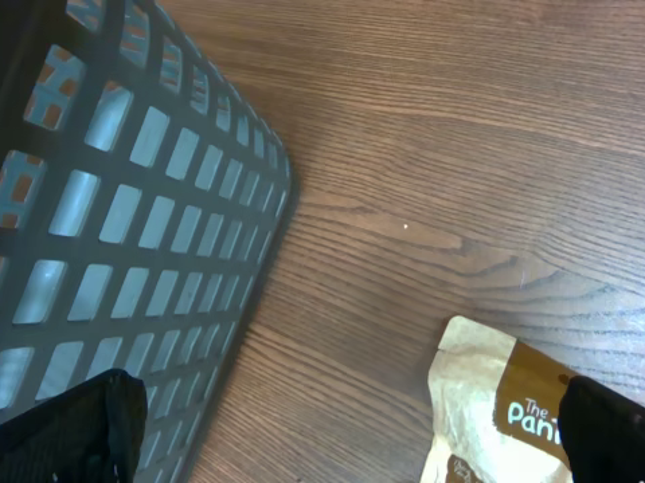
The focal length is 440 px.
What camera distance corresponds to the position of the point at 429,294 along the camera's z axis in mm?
320

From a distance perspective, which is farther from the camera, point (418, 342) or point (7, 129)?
point (418, 342)

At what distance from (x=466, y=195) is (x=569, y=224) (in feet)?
0.24

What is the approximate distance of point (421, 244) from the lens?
1.075 ft

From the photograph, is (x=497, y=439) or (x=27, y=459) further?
(x=497, y=439)

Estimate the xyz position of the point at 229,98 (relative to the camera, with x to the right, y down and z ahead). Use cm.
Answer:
(-5.1, -7.8, 24.2)

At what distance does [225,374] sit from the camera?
14.41 inches

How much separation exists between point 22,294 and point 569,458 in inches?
7.03

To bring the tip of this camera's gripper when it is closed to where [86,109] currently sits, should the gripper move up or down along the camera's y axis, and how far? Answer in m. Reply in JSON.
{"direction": "up", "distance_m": 0.081}

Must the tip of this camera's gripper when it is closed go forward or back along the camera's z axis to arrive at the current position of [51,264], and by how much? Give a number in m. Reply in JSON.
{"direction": "forward", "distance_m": 0.075}

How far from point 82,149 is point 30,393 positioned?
0.10 metres

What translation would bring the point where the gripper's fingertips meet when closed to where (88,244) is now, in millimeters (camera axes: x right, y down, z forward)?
(-99, -33, 86)

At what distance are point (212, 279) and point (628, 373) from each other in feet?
0.89

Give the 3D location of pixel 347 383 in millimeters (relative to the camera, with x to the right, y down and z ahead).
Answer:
(20, 109, 335)

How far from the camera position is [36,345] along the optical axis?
176 millimetres

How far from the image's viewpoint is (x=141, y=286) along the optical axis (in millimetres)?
221

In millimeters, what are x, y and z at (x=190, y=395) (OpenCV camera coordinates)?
(-91, 106, 306)

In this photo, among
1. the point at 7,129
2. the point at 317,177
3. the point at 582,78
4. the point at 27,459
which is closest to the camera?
the point at 27,459

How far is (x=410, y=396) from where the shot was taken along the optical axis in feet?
1.03

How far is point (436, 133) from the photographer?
33.6 cm

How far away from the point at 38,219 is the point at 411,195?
0.25 m

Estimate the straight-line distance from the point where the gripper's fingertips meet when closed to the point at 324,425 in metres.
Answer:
0.27

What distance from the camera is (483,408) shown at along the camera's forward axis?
0.26m

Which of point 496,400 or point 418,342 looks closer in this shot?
point 496,400

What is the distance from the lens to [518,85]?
0.32 meters

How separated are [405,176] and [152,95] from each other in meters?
0.21

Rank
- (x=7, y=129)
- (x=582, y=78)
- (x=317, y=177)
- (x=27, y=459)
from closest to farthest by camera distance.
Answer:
1. (x=27, y=459)
2. (x=7, y=129)
3. (x=582, y=78)
4. (x=317, y=177)
